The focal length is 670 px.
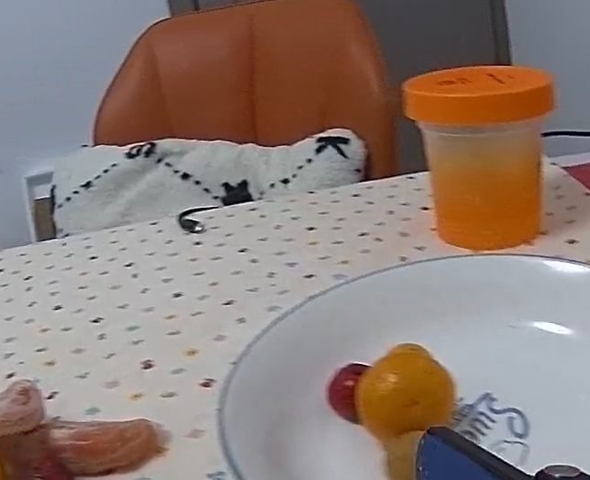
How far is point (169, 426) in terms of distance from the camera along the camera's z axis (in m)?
0.313

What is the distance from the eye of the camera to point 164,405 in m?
0.331

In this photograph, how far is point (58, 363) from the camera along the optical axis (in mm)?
383

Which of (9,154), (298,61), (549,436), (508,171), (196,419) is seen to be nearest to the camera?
(549,436)

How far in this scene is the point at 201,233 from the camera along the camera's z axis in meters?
0.550

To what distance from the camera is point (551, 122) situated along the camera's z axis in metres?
1.599

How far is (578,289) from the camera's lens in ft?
1.015

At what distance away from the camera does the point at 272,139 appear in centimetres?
102.1

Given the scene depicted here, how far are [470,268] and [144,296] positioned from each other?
225 millimetres

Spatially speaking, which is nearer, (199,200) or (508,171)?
(508,171)

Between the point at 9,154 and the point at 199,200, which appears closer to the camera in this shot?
the point at 199,200

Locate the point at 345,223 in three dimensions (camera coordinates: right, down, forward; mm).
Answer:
(39, -13, 519)

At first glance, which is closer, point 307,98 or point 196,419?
point 196,419

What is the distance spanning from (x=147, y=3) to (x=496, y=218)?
1457mm

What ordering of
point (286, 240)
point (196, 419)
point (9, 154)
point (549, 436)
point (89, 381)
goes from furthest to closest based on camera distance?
point (9, 154), point (286, 240), point (89, 381), point (196, 419), point (549, 436)

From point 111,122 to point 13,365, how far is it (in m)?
0.688

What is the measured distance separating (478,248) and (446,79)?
0.378ft

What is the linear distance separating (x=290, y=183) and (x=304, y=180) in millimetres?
20

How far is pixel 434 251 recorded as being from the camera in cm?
45.2

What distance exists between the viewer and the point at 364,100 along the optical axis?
89.5 cm

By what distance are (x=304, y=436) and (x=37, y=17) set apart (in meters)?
1.660

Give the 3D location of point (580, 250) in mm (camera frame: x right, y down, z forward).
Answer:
(185, 6, 411)

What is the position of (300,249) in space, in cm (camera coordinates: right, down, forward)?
(0.4, 0.7, 48.7)
